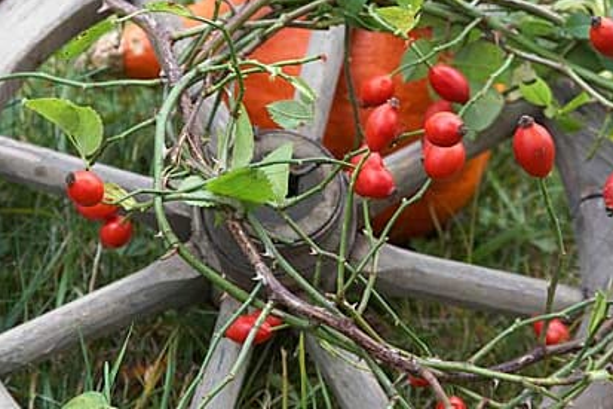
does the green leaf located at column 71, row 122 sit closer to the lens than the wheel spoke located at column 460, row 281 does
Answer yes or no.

yes

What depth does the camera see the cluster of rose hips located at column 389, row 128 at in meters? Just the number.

0.668

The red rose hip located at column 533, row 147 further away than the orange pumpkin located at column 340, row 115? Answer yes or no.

no

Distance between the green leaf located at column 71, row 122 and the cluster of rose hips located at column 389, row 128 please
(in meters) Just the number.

0.106

